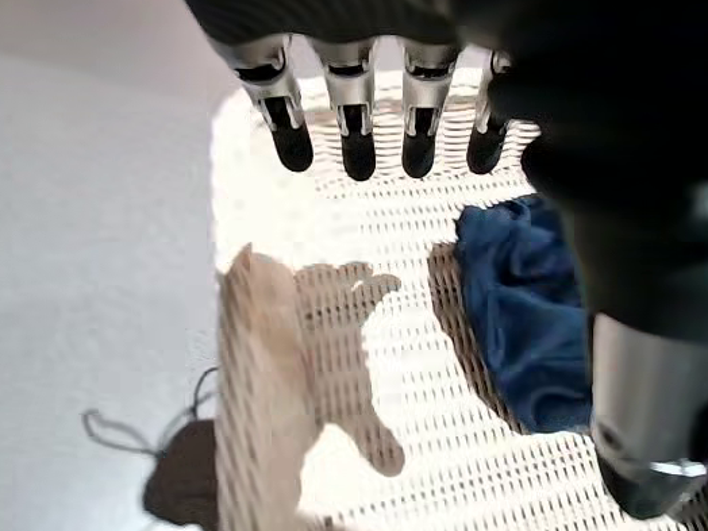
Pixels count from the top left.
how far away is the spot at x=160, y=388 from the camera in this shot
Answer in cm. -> approx. 56.6 centimeters
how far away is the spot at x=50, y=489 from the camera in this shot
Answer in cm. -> approx. 50.3 centimeters
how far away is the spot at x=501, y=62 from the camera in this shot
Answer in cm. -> approx. 6.4 centimeters
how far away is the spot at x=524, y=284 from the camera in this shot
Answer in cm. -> approx. 25.1 centimeters
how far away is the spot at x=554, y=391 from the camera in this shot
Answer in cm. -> approx. 22.7 centimeters
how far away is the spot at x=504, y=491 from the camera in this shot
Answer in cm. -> approx. 22.7 centimeters
